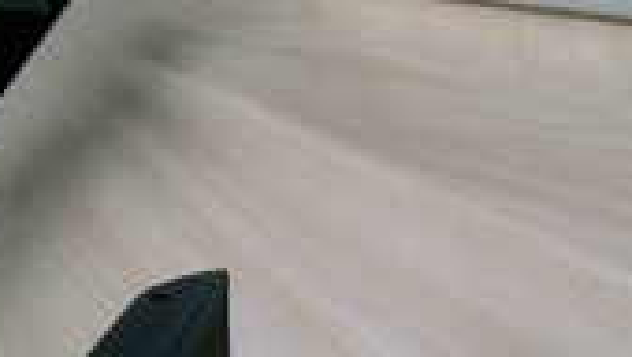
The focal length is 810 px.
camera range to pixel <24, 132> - 56.0 cm
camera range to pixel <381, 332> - 22.6 cm
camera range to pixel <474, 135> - 24.5 cm
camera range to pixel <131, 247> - 36.0 cm
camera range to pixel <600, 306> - 18.2 cm
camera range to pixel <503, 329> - 19.8 cm
